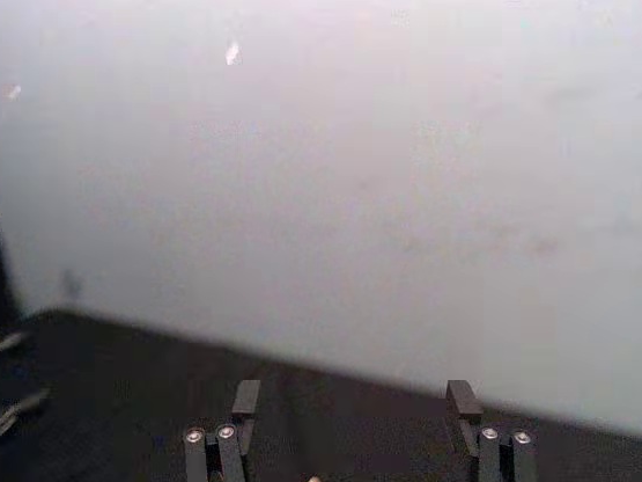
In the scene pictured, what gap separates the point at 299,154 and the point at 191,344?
0.330m

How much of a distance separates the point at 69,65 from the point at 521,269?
1.959ft

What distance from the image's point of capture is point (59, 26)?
58.3 cm

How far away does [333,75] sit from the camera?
1.358ft

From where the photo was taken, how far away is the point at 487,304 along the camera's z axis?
41.2cm

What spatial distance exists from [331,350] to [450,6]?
372 millimetres

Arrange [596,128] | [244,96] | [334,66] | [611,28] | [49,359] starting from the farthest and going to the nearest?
[49,359], [244,96], [334,66], [596,128], [611,28]

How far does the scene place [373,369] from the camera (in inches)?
20.18

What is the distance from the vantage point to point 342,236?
0.471 metres

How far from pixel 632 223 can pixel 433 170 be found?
0.156 metres

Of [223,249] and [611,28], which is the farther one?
[223,249]

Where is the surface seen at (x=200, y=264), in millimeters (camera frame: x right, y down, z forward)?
(-159, 32, 606)

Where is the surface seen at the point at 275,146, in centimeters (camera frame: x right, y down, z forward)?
(-4.6, -9.7, 47.5)

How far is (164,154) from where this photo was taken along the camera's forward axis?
567 mm

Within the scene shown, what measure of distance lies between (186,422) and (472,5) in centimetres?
46.9

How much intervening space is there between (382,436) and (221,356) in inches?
10.29

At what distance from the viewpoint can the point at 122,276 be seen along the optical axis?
28.21 inches

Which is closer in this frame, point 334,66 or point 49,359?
point 334,66

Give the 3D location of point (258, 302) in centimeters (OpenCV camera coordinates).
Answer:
(-7.8, 7.8, 57.3)

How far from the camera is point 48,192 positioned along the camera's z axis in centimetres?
74.1

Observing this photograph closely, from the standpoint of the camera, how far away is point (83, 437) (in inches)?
19.06

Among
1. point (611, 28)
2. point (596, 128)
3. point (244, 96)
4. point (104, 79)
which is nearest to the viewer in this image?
point (611, 28)

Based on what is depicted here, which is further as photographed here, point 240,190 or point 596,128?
point 240,190
